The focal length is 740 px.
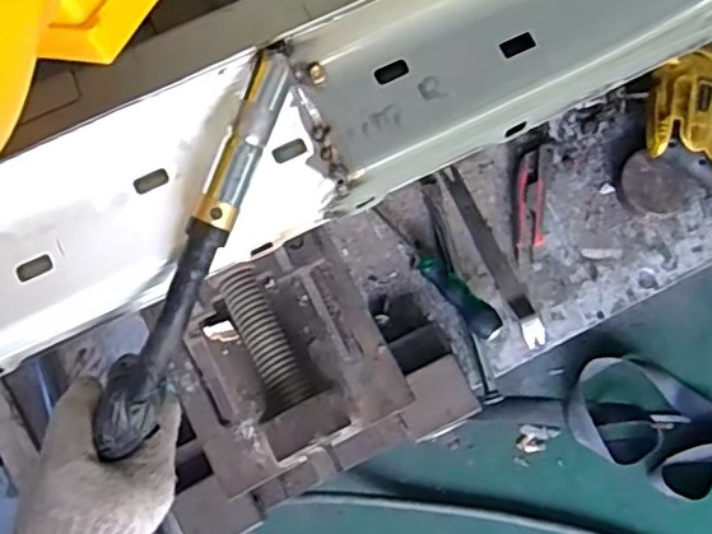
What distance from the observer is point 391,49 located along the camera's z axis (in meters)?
0.425

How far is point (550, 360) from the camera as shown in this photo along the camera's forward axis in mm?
1379

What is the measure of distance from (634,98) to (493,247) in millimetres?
261

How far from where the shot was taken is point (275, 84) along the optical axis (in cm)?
38.6

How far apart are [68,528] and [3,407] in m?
0.457

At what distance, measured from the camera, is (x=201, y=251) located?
38.9 centimetres

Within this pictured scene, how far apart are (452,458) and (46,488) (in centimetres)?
99.1

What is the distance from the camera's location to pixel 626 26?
17.08 inches

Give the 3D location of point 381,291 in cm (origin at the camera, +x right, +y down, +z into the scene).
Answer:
(2.9, 2.8, 86.0)

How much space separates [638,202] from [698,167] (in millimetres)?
73

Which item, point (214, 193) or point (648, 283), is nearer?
point (214, 193)

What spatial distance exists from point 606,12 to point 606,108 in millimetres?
514

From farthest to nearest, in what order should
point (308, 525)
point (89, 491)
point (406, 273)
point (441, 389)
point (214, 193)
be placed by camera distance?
point (308, 525) > point (406, 273) > point (441, 389) > point (89, 491) > point (214, 193)

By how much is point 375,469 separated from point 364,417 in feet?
2.484

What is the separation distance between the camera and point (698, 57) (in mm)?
856

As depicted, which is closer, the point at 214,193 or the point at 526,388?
the point at 214,193

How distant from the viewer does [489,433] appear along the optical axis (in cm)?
134.5

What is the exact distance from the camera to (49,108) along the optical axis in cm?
42.1

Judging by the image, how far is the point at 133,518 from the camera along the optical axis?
0.438 meters

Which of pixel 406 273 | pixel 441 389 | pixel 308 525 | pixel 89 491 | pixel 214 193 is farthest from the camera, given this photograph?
pixel 308 525

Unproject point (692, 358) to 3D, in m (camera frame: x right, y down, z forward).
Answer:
(0.616, 0.168, 1.383)

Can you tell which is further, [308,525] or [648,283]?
[308,525]

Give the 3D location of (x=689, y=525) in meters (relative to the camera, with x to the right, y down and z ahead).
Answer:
(0.574, 0.445, 1.299)
